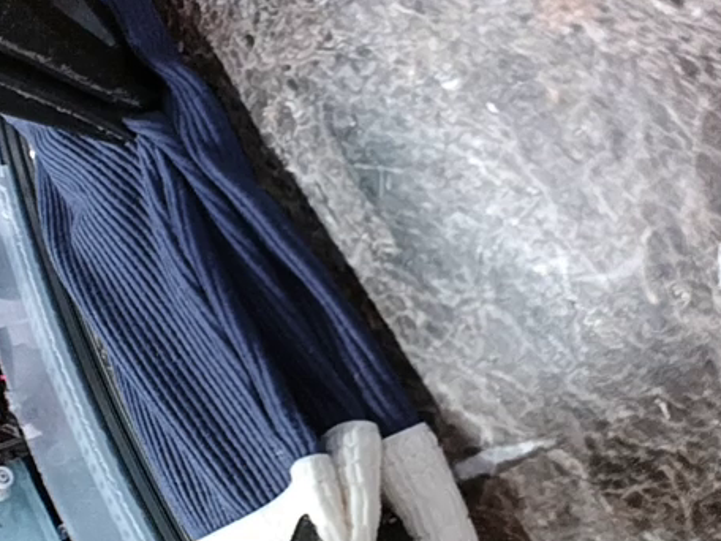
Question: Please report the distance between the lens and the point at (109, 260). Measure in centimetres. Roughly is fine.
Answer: 12 cm.

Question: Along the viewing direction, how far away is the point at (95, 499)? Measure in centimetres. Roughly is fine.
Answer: 32 cm.

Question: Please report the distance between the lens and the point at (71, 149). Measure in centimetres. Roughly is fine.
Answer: 13 cm.

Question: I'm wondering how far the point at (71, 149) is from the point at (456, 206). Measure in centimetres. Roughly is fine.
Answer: 11 cm.

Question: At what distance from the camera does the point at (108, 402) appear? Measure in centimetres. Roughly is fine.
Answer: 23 cm.

